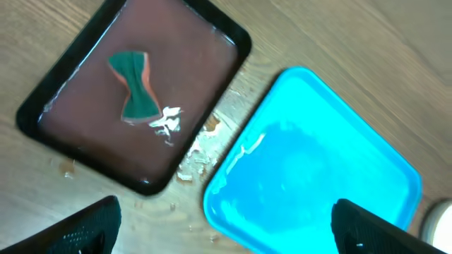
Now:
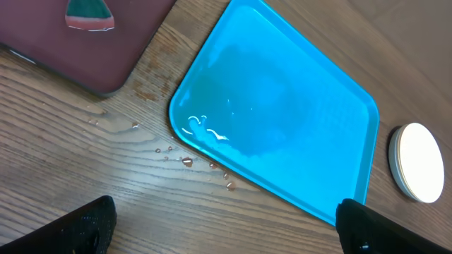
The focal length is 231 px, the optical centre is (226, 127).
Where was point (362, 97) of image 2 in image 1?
[406, 170]
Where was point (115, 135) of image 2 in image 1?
[155, 218]
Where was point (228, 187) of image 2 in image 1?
out of view
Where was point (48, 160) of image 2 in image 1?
hidden
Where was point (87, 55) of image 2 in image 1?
[137, 147]
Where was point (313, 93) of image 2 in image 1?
[351, 168]
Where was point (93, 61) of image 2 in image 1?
[142, 152]
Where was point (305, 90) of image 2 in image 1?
[342, 166]
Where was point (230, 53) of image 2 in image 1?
[270, 132]
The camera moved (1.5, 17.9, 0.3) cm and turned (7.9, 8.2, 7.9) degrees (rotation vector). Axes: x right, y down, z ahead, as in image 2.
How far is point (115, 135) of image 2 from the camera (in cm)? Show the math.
Match in image 1: (155, 218)
Lens distortion: small
With the camera's turn undone = (155, 218) rotated by (-7.9, -8.2, -7.9) degrees = (128, 276)
Parallax in y = 276 - 135 = 141 px
Pixels from centre = 276 - 127 = 149 px
Depth = (focal length * move down - pixels from centre * move ahead) / parallax = (231 * 17.9 - 149 * 0.3) / 141 = (4134.9 - 44.7) / 141 = 4090.2 / 141 = 29.0 cm
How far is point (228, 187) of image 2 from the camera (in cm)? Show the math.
Match in image 1: out of view, so can't triangulate
Depth: about 34.4 cm
